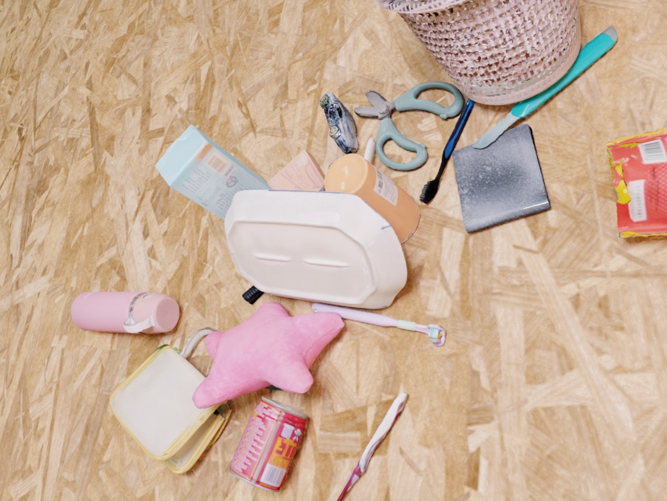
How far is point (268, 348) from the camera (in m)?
0.76
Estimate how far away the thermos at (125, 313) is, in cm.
99.5
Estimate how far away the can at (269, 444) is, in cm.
75.3
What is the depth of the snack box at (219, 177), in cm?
86.4
